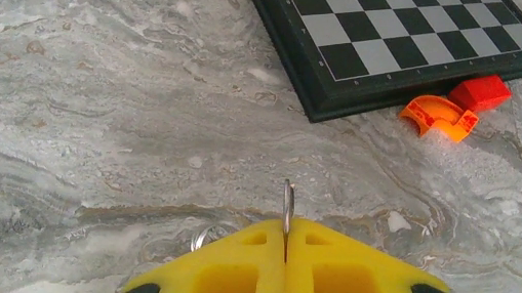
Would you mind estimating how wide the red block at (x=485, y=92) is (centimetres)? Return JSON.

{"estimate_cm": 3}

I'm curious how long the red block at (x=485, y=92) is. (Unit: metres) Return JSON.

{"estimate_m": 0.07}

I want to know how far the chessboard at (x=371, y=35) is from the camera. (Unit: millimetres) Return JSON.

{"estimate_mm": 414}

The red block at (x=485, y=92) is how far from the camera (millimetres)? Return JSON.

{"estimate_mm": 436}

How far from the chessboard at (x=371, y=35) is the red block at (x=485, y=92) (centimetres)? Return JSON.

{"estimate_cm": 14}

